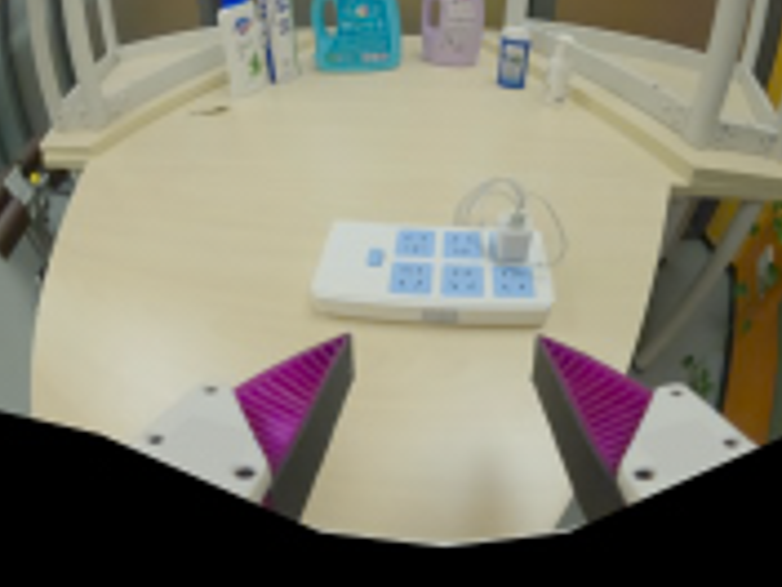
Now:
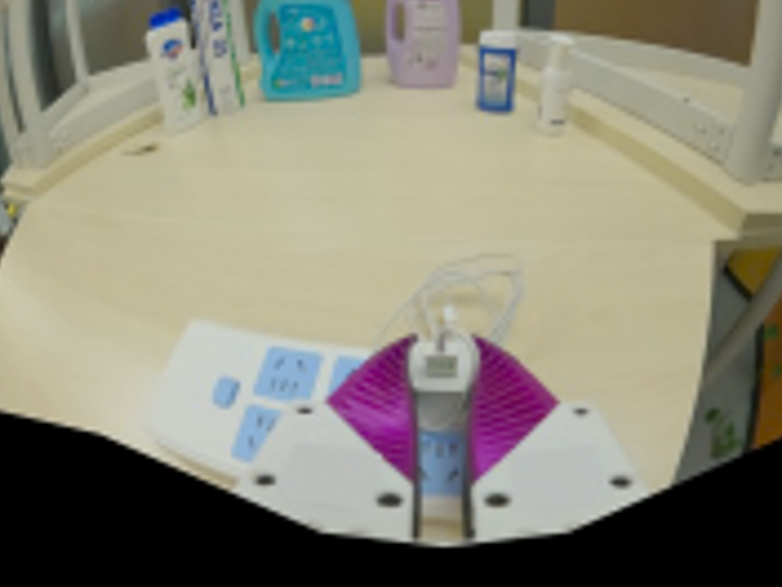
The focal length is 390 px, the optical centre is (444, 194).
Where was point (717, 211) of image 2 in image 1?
[673, 166]
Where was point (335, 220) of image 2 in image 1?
[410, 161]
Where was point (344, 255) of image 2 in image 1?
[423, 182]
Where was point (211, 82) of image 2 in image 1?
[273, 55]
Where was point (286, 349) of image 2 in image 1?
[410, 231]
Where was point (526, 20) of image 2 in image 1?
[532, 10]
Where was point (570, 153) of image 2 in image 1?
[568, 121]
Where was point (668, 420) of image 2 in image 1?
[637, 281]
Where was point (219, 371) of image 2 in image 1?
[368, 246]
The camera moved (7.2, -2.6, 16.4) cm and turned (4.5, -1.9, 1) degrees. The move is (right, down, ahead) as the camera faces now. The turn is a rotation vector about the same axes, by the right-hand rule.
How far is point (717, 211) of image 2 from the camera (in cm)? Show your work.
Same point in image 1: (673, 166)
Lens distortion: too large to triangulate
Estimated depth ≈ 33.8 cm
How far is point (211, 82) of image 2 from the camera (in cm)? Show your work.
Same point in image 1: (273, 55)
Lens distortion: too large to triangulate
Estimated depth ≈ 54.1 cm
